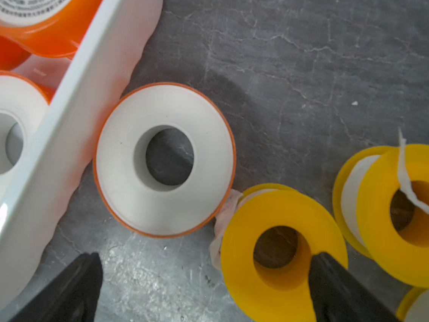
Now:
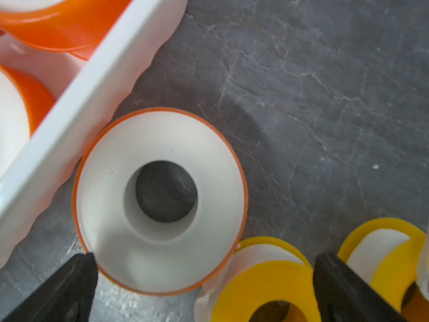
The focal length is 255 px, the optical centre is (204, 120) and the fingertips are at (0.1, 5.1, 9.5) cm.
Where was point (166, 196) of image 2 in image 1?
[174, 164]
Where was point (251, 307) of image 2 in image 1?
[255, 235]
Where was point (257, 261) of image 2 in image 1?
[254, 195]
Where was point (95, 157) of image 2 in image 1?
[106, 134]
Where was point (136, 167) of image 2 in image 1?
[139, 135]
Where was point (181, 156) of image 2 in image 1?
[174, 118]
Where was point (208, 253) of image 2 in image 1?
[209, 195]
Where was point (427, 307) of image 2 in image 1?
[420, 214]
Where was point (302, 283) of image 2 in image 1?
[295, 206]
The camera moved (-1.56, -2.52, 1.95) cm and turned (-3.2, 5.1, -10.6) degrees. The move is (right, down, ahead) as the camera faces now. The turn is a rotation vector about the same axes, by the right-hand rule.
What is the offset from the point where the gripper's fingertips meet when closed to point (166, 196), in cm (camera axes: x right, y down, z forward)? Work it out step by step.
In image 1: (174, 164)
Lens distortion: small
Corrected for the turn = (174, 164) rotated by (3.2, -5.1, 10.6) degrees = (145, 142)
Shift in y = 142 - 196 = -54 px
Pixels from centre = 142 - 120 = 22 px
Depth = (focal length * move down - pixels from centre * move ahead) / shift = (255 * (-2.52) - 22 * 1.95) / (-54) = (-642.6 - 42.9) / (-54) = -685.5 / (-54) = 12.7 cm
Right of the camera ≈ -1.9 cm
Down from the camera ≈ 3.5 cm
Offset = (right, down, depth) - fingertips = (-1.9, 3.5, 12.7) - (0.1, 5.1, 9.5) = (-2.0, -1.6, 3.2) cm
Between the fingers? no
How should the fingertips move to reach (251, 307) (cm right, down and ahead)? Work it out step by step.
In image 1: (255, 235)
Lens distortion: small
Corrected for the turn = (255, 235) rotated by (3.2, -5.1, 10.6) degrees = (211, 222)
Shift in y = 222 - 307 = -85 px
Pixels from centre = 222 - 120 = 102 px
Depth = (focal length * move down - pixels from centre * move ahead) / shift = (255 * (-2.52) - 102 * 1.95) / (-85) = (-642.6 - 198.9) / (-85) = -841.5 / (-85) = 9.9 cm
Right of the camera ≈ 1.9 cm
Down from the camera ≈ 6.8 cm
Offset = (right, down, depth) - fingertips = (1.9, 6.8, 9.9) - (0.1, 5.1, 9.5) = (1.8, 1.7, 0.4) cm
Between the fingers? maybe
